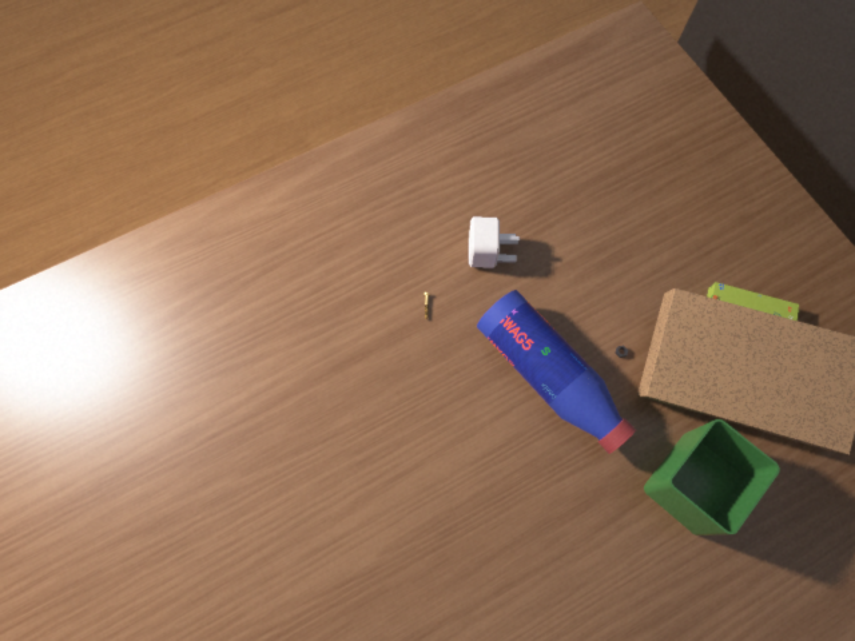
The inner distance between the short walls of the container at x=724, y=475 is 2.6 inches.
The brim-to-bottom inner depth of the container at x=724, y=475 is 2.3 inches.
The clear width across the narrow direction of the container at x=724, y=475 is 2.2 inches.
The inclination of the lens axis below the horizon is 70°.
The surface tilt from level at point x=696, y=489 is 0°.
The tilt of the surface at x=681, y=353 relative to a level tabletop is 15°.
